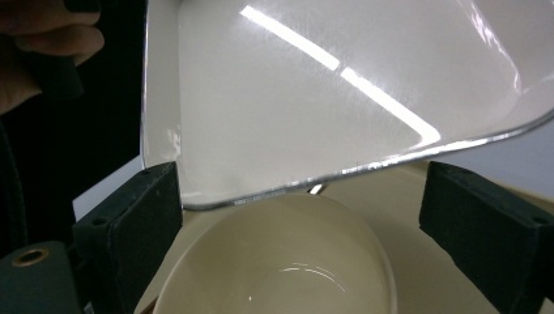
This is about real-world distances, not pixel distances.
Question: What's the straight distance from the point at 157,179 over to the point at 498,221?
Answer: about 0.088 metres

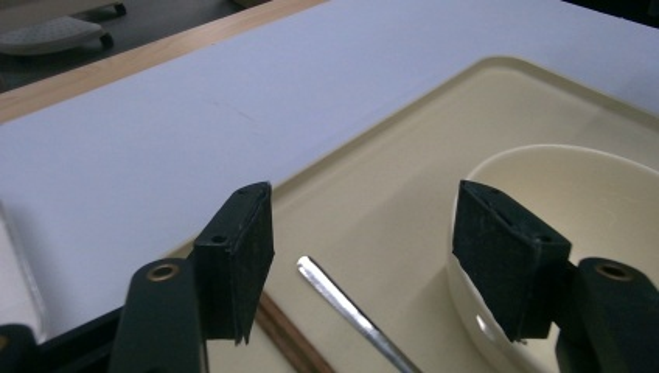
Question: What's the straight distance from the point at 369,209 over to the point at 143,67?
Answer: about 0.320 metres

